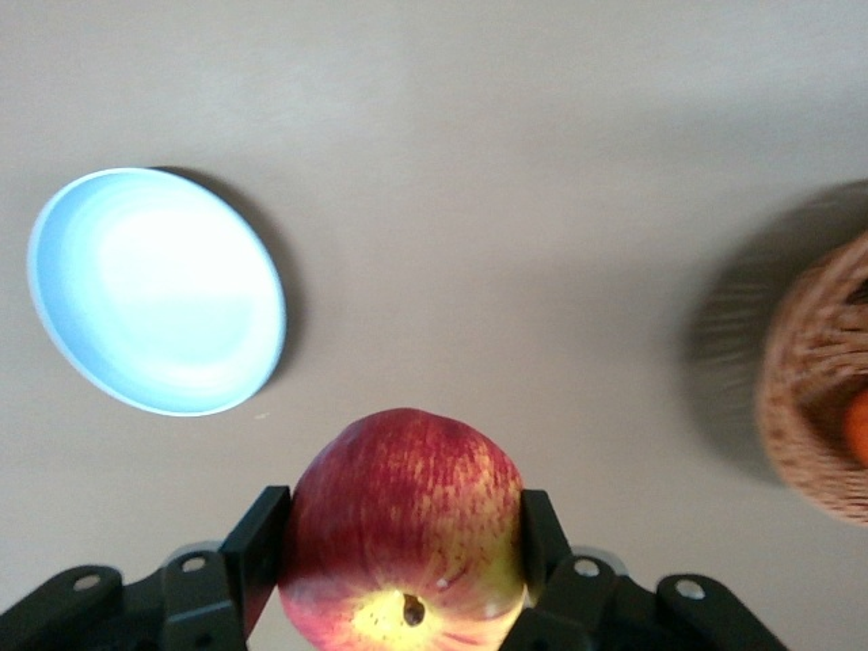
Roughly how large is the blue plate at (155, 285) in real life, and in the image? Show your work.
Physical span ≈ 20.2 cm
Opposite edges: (58, 192), (256, 391)
Span in pixels = √((256 - 58)² + (391 - 192)²) = 281 px
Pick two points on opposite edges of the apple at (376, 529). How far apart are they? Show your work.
Physical span ≈ 6.1 cm
Opposite edges: (286, 529), (518, 529)
Span in pixels = 518 - 286 = 232 px
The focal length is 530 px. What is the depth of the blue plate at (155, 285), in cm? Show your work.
Distance = focal length · physical span / span in pixels = 530 · 20.2 / 281 = 38.1 cm
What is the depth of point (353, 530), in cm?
12.7
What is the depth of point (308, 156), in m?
0.370
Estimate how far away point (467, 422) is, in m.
0.437
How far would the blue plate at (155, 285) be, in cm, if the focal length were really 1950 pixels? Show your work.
Distance = focal length · physical span / span in pixels = 1950 · 20.2 / 281 = 140.2 cm
